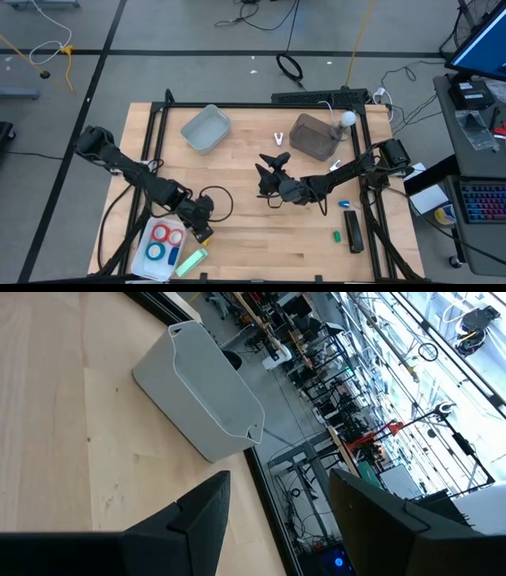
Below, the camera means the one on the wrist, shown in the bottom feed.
What is the depth value of the white bin at pixel [205, 394]?
a: 1.194 meters
b: 0.465 meters
c: 0.745 meters
b
Quick one: lateral offset from the jaws to the white bin at pixel [205, 394]?
a: right: 0.101 meters
b: left: 0.101 meters
b
